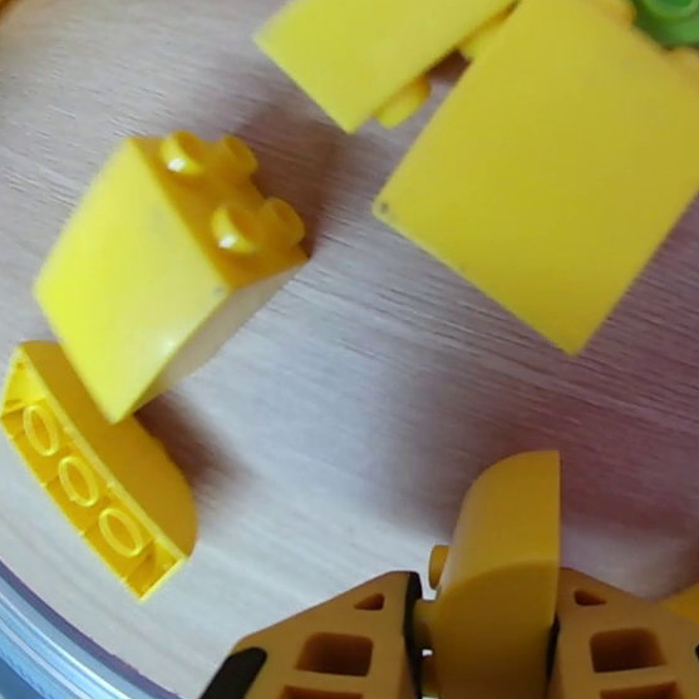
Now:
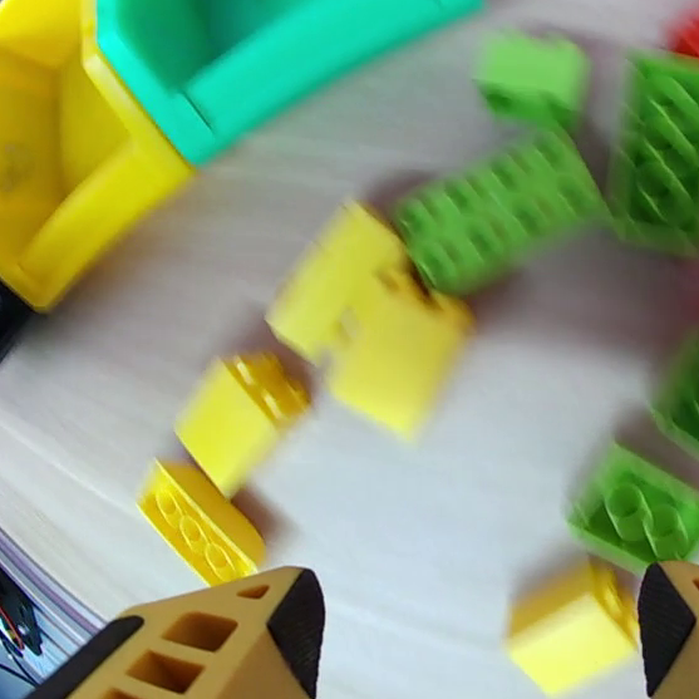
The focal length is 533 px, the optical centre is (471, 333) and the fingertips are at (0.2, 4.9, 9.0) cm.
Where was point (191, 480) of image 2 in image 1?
[67, 385]
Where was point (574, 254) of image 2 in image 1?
out of view
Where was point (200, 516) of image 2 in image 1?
[86, 457]
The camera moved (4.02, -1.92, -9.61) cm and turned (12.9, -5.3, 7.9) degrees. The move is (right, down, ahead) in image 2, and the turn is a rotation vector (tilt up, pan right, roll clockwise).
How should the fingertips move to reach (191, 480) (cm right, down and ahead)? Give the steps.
Match in image 1: (67, 385)
Lens distortion: too large to triangulate
Estimated depth ≈ 19.6 cm
Right of the camera ≈ -12.0 cm
Down from the camera ≈ 6.3 cm
From the fingertips = (right, down, depth) - fingertips = (-12.0, 6.3, 19.6) - (0.2, 4.9, 9.0) = (-12.2, 1.4, 10.6) cm
Between the fingers? no
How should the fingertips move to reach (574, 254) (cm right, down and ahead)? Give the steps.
Match in image 1: out of view, so can't triangulate
Estimated depth ≈ 18.0 cm
Right of the camera = (x - centre x) × depth / focal length = (574 - 471) × 18.0 / 533 = 3.5 cm
Down from the camera = (y - centre y) × depth / focal length = (254 - 333) × 18.0 / 533 = -2.7 cm
From the fingertips = (right, down, depth) - fingertips = (3.5, -2.7, 18.0) - (0.2, 4.9, 9.0) = (3.3, -7.6, 9.0) cm
Between the fingers? no
